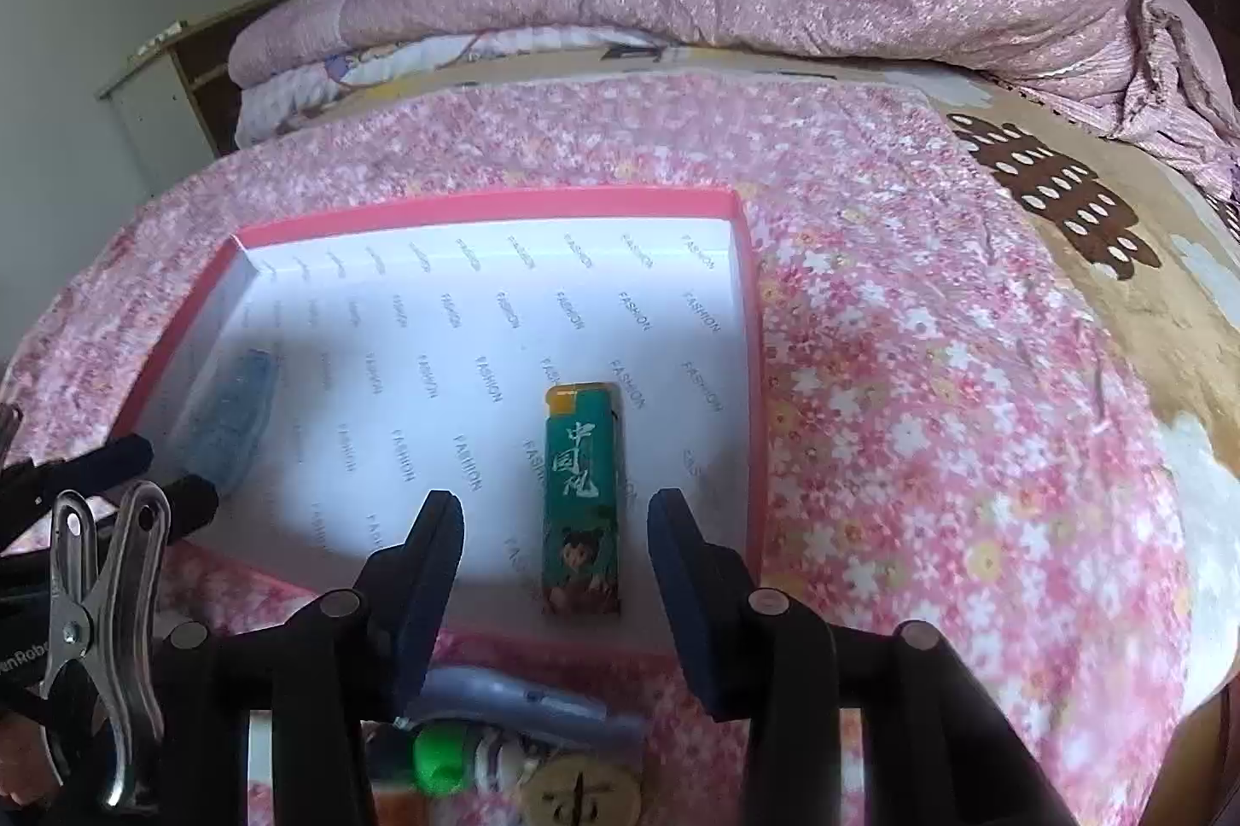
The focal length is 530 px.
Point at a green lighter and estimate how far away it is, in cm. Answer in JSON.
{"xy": [581, 496], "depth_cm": 15.9}
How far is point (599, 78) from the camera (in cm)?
45.2
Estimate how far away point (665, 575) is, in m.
0.097
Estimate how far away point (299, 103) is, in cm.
70.7
